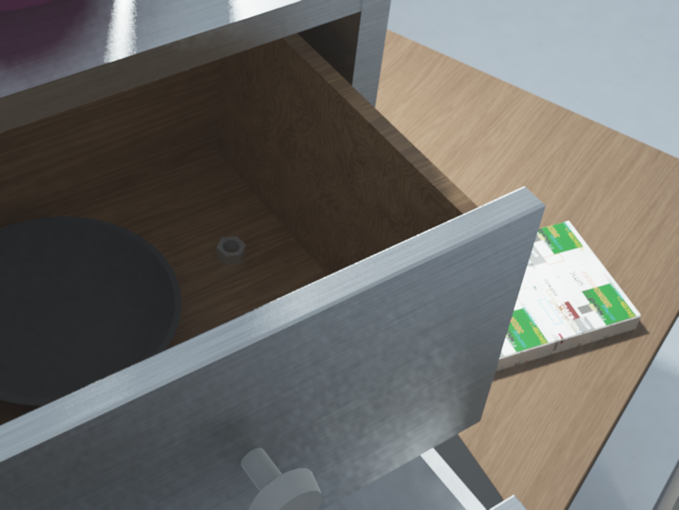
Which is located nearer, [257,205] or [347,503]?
[257,205]

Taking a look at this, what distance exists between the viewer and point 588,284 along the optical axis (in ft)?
4.155

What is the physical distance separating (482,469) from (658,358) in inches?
47.89

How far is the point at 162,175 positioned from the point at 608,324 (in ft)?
2.327

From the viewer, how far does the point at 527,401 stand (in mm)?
1178

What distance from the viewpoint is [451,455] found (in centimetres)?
111.6

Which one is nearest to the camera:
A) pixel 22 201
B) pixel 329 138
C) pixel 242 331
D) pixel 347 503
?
pixel 242 331

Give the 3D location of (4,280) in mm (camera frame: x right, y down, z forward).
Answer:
(-157, 12, 563)

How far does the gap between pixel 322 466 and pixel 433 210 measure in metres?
0.113

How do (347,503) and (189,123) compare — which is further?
(347,503)

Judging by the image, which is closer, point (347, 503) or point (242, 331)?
point (242, 331)

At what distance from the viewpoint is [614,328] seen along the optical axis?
4.062ft

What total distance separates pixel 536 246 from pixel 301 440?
879mm

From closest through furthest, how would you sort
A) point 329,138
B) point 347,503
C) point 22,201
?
point 329,138 → point 22,201 → point 347,503

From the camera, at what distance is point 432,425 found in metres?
0.517

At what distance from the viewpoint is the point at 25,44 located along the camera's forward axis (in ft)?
1.489

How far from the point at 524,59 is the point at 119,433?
8.408 ft

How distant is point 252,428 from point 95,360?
143 mm

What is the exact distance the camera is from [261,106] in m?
0.589

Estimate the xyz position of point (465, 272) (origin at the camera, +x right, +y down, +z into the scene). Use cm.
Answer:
(4.6, 0.6, 44.4)

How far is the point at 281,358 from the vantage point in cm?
40.5

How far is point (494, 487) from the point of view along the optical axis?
1095mm

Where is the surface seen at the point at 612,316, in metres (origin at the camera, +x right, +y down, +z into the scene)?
(0.282, 0.064, 1.237)
